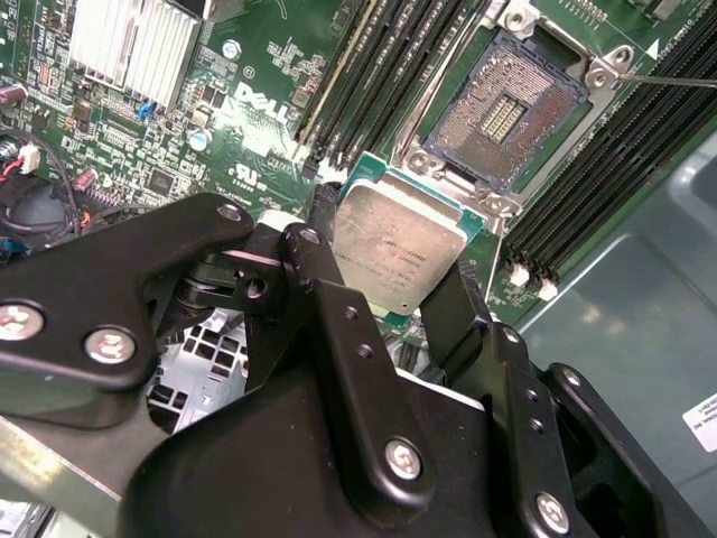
**Question:** Give me the depth of the point at (319,66). (Unit: cm) Answer in a sentence.
**Answer:** Along the camera's viewing axis, the point at (319,66) is 19.6 centimetres out.

**Question:** Out of the point at (521,38) and the point at (436,404), which is closer in? Answer in a sentence.
**Answer:** In this photo, of the point at (521,38) and the point at (436,404), the one closer to the camera is the point at (436,404).

**Question:** Could you estimate how much farther the point at (621,196) is from the camera than the point at (90,473)? (Unit: cm) Answer in a sentence.
**Answer:** The extra depth of the point at (621,196) over the point at (90,473) is 16.4 centimetres.

**Question:** The point at (309,22) — depth? (Unit: cm) Answer in a sentence.
**Answer:** The point at (309,22) has a depth from the camera of 18.6 centimetres.

